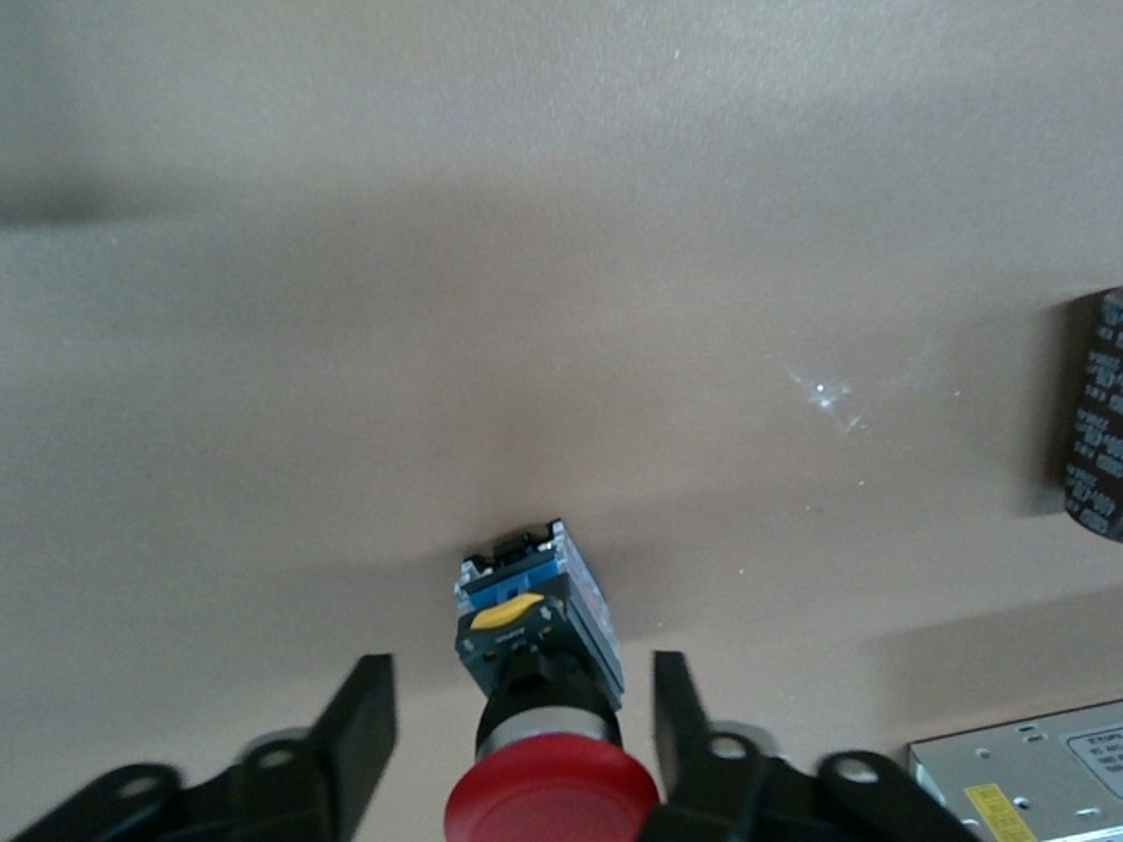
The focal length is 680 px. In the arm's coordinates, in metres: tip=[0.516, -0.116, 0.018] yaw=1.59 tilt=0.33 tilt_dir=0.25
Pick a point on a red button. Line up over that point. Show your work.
Red button: pixel (555, 788)
Going straight down, the gripper lands at: (521, 616)
Error right in the picture ≈ 0.004 m
Error up in the picture ≈ 0.026 m (as if seen from straight overhead; perspective puts the point's pixel below the landing spot)
Picture right, in the arm's axes = (cos(yaw), sin(yaw)) = (cos(1.59), sin(1.59)) = (-0.019, 1.000)
Picture up, in the arm's axes = (-sin(yaw), cos(yaw)) = (-1.000, -0.019)
Move = error right × picture right + error up × picture up = 0.004 × (-0.019, 1.000) + 0.026 × (-1.000, -0.019) = (-0.026, 0.004) m
New position = tip + move = (0.516, -0.116) + (-0.026, 0.004) = (0.490, -0.112) m
Distance to move = √((-0.026)² + 0.004²) = 0.026 m
Already lined up (within 0.02 m)? 0.026 ≥ 0.02, so no
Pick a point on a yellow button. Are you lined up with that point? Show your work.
Yellow button: pixel (493, 618)
Going straight down, the gripper lands at: (521, 616)
Error right in the picture ≈ -0.005 m
Error up in the picture ≈ 0.028 m
Picture right, in the arm's axes = (cos(yaw), sin(yaw)) = (cos(1.59), sin(1.59)) = (-0.019, 1.000)
Picture up, in the arm's axes = (-sin(yaw), cos(yaw)) = (-1.000, -0.019)
Move = error right × picture right + error up × picture up = -0.005 × (-0.019, 1.000) + 0.028 × (-1.000, -0.019) = (-0.028, -0.006) m
New position = tip + move = (0.516, -0.116) + (-0.028, -0.006) = (0.488, -0.122) m
Distance to move = √((-0.028)² + (-0.006)²) = 0.029 m
Lined up (within 0.02 m)? 0.029 ≥ 0.02, so no
